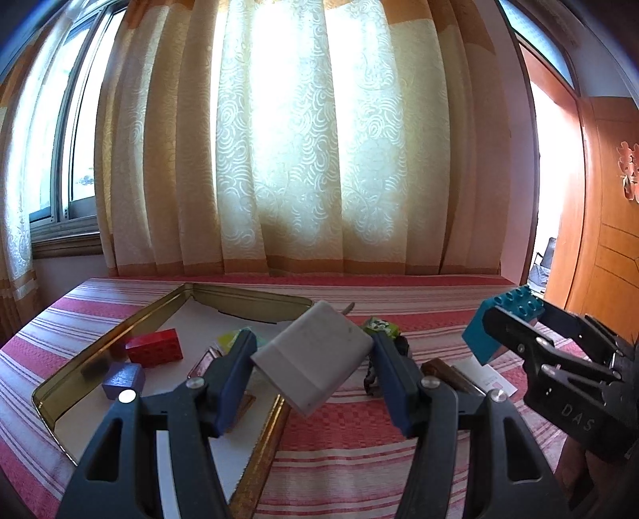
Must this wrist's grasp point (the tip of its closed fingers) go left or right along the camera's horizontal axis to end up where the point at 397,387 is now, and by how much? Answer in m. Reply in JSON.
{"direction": "right", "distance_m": 0.030}

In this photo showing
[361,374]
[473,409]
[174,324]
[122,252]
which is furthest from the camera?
[122,252]

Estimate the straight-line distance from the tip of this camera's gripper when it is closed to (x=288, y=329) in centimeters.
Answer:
2.4

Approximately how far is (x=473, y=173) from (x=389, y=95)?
27.4 cm

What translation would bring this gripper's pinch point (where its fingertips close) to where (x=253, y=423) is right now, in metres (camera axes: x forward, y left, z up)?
(0.037, 0.048, -0.088)

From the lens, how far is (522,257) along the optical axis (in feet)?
2.165

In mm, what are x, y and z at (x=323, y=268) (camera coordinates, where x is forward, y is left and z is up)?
(520, -23, 10)

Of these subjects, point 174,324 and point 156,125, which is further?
point 156,125

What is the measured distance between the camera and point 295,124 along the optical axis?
1.330 ft

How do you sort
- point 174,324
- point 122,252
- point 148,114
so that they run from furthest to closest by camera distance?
point 122,252
point 148,114
point 174,324

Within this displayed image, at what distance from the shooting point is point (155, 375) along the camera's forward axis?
20.0cm

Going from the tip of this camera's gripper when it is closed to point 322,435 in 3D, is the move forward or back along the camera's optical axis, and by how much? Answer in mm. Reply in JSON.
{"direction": "forward", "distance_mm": 37}

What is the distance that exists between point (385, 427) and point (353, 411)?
0.035 metres

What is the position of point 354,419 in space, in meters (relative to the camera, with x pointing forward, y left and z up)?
(0.185, -0.037, -0.129)

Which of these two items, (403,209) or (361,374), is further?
(403,209)

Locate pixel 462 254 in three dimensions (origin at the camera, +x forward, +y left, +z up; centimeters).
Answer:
(54.7, -38.9, 4.9)

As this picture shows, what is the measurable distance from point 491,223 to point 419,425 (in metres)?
0.672

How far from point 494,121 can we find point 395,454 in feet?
2.390

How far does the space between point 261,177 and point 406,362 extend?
0.478 meters

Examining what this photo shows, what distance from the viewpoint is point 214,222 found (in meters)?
0.450

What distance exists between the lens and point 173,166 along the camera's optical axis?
396 mm

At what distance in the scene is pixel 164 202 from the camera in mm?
414

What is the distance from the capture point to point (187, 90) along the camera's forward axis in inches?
12.84

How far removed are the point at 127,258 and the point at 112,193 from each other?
158 millimetres

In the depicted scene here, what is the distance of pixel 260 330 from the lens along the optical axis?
1.001 ft

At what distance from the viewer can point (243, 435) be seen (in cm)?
15.5

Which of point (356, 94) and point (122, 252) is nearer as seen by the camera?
point (356, 94)
